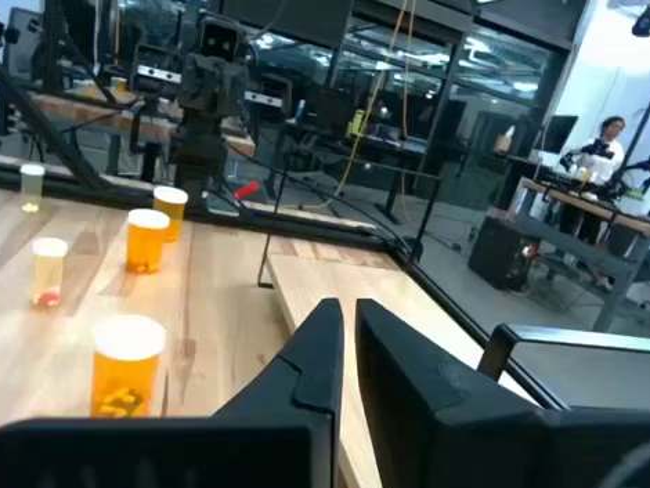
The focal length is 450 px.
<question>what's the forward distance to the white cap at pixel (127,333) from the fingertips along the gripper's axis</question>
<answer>It's 6.3 in.</answer>
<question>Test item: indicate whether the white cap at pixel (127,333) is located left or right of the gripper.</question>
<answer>Left, judging by the image.</answer>
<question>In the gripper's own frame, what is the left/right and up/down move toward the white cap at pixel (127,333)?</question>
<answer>The gripper should go 5.3 in to the left and 4.1 in down.</answer>
